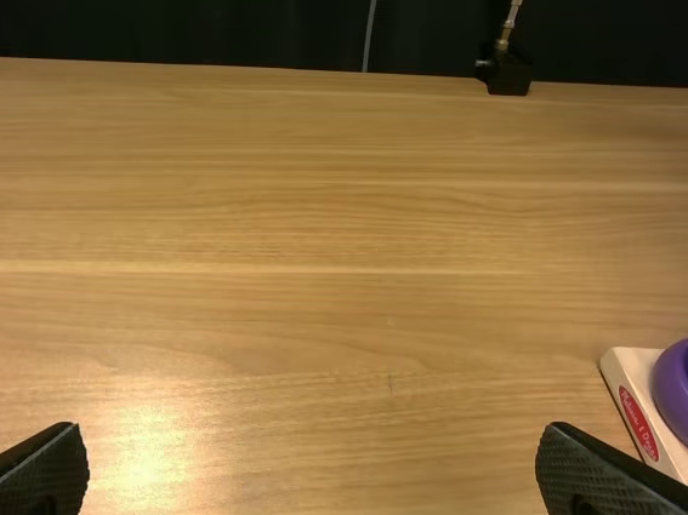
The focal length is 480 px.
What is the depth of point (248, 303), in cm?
28.6
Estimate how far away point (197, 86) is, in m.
0.512
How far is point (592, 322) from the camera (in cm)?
29.1
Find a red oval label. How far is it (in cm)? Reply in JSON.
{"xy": [641, 429], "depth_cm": 22.9}
